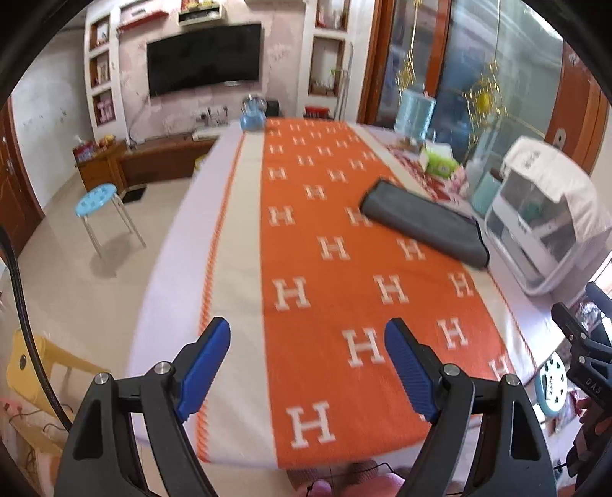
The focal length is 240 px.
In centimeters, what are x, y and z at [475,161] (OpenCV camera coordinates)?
(55.1, -31.6, 56.5)

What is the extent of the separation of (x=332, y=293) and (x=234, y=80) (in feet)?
7.33

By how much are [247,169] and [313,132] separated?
423mm

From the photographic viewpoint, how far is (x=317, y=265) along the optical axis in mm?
360

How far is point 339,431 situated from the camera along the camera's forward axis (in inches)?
7.88

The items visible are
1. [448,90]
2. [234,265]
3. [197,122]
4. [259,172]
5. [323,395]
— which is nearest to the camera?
[323,395]

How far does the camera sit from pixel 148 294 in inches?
11.43

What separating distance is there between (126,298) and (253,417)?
4.476ft

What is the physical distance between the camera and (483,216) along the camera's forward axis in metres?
0.54

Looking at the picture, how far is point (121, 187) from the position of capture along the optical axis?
1766 mm

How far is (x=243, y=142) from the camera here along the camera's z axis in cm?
71.0

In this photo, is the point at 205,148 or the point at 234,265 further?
the point at 205,148

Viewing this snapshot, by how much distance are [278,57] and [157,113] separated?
4.321 feet

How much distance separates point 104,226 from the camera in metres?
1.49

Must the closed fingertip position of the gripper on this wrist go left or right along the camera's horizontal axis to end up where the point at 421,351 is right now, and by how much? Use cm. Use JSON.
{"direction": "right", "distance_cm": 4.9}

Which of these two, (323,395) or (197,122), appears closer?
(323,395)

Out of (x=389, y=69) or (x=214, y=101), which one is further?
(x=214, y=101)

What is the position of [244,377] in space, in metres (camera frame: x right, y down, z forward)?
(-0.067, 0.132, 0.235)

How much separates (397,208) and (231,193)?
0.36 meters

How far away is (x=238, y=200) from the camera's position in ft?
1.52

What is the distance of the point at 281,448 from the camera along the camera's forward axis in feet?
0.60

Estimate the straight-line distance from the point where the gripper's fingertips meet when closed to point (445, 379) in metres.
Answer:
0.08

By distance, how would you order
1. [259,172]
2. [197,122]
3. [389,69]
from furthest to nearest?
[197,122]
[389,69]
[259,172]

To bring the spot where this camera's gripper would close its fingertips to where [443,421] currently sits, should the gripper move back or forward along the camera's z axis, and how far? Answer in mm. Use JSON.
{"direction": "back", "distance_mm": 82}

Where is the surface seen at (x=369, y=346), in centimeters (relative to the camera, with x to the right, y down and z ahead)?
(8.1, 11.0, 27.3)

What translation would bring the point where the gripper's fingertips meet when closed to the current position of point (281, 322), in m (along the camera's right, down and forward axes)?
(-0.029, 0.045, 0.158)

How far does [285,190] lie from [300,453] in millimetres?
477
